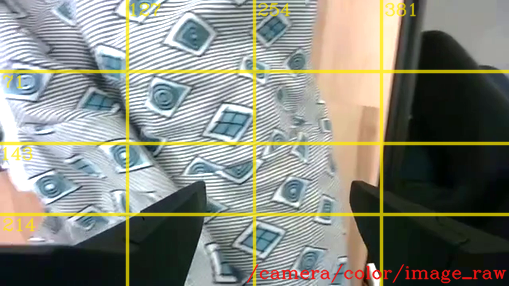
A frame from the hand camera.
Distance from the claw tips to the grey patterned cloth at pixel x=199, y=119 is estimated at 5 cm.
